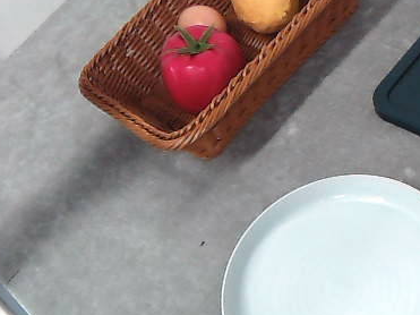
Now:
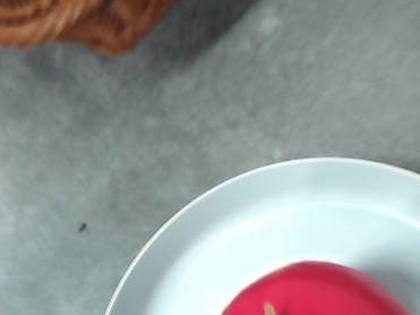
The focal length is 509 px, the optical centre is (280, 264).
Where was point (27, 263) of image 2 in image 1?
[171, 267]
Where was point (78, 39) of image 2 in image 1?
[195, 149]
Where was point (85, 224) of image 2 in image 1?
[203, 241]
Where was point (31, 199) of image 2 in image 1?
[170, 235]
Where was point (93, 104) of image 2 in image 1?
[201, 184]
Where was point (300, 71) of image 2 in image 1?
[312, 149]
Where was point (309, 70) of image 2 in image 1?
[316, 147]
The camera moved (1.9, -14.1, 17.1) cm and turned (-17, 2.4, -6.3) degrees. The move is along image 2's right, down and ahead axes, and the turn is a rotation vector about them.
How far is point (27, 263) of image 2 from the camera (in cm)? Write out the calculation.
Match in image 1: (171, 267)
Lens distortion: small
Without the rotation = (171, 267) rotated by (17, -2.4, 6.3) degrees = (152, 97)
Shift in y = 97 − 263 = -166 px
Pixels from centre = 97 − 264 = -167 px
Depth = (focal length × move down − pixels from centre × move ahead) ÷ shift = (509 × (-14.1) − (-167) × 17.1) ÷ (-166) = (-7176.9 − (-2855.7)) ÷ (-166) = -4321.2 ÷ (-166) = 26.0 cm
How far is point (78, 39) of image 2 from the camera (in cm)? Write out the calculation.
Match in image 1: (195, 149)
Lens distortion: small
Without the rotation = (195, 149) rotated by (17, -2.4, 6.3) degrees = (185, -40)
Shift in x = 185 − 78 = 107 px
Pixels from centre = 185 − 280 = -95 px
Depth = (focal length × move right − pixels from centre × move ahead) ÷ shift = (509 × 1.9 − (-95) × 17.1) ÷ 107 = (967.1 − (-1624.5)) ÷ 107 = 2591.6 ÷ 107 = 24.2 cm
